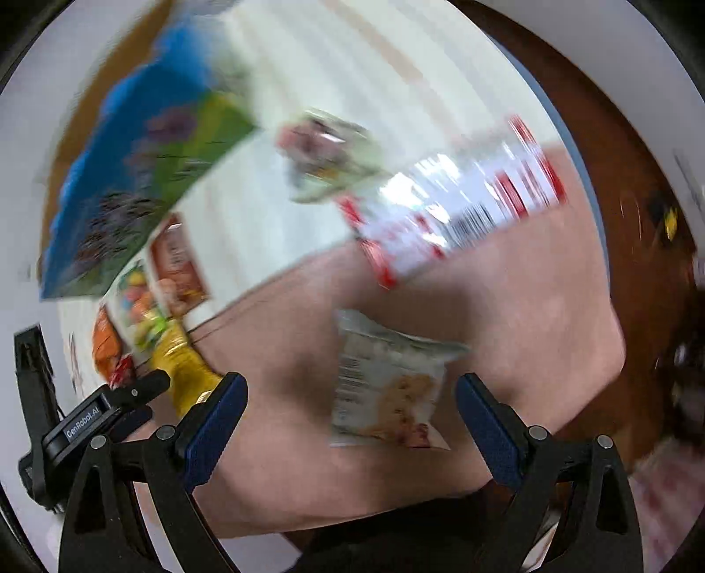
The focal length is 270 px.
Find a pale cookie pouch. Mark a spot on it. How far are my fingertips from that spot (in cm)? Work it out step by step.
Where the fingertips would meet: at (354, 373), depth ≈ 12.9 cm
Pale cookie pouch: at (388, 388), depth ≈ 19.4 cm
Forward = object depth - fingertip depth = 19.4 - 12.9 = 6.5 cm
Right of the fingertips ≈ 2.6 cm
Down from the fingertips ≈ 3.1 cm
Total distance = √(forward² + right² + down²) = √(6.5² + 2.6² + 3.1²) = 7.7 cm
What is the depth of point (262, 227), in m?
0.21
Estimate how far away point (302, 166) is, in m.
0.18
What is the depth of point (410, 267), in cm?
18.1
